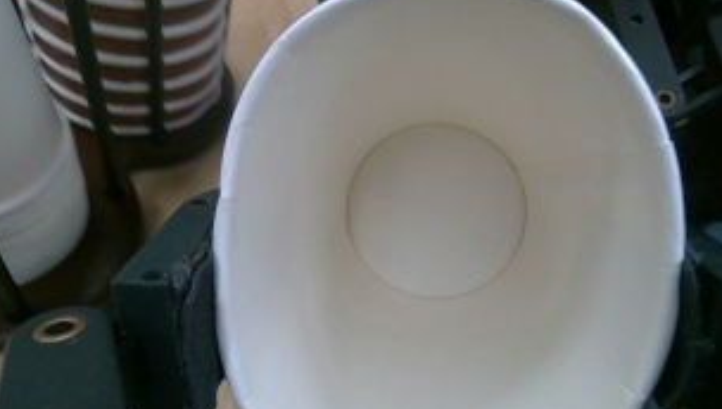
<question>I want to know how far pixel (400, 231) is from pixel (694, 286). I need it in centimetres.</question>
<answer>About 6.1 centimetres.</answer>
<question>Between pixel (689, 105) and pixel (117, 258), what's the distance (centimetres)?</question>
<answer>Just about 21.1 centimetres.</answer>
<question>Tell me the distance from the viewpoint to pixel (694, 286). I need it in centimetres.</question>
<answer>Somewhere near 6.8 centimetres.</answer>
